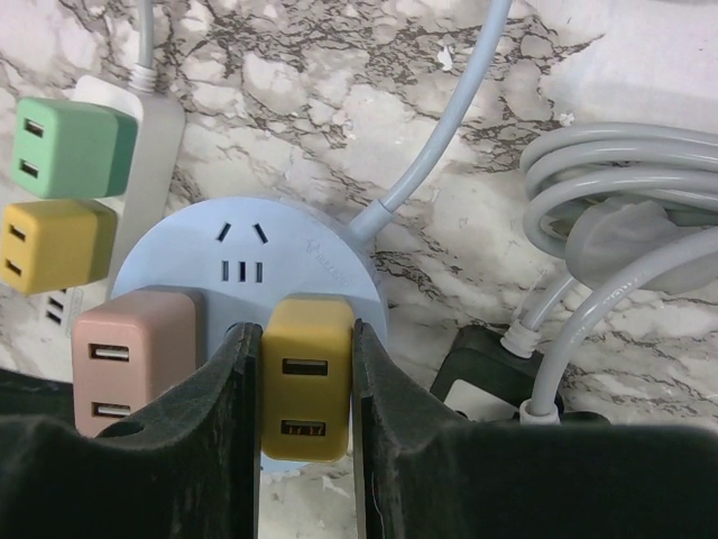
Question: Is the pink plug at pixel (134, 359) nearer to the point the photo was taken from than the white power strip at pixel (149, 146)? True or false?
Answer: True

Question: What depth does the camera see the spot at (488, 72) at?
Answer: Roughly 20.4 centimeters

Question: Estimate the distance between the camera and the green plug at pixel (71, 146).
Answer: Roughly 20.2 centimeters

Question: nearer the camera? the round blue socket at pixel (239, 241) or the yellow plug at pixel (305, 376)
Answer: The yellow plug

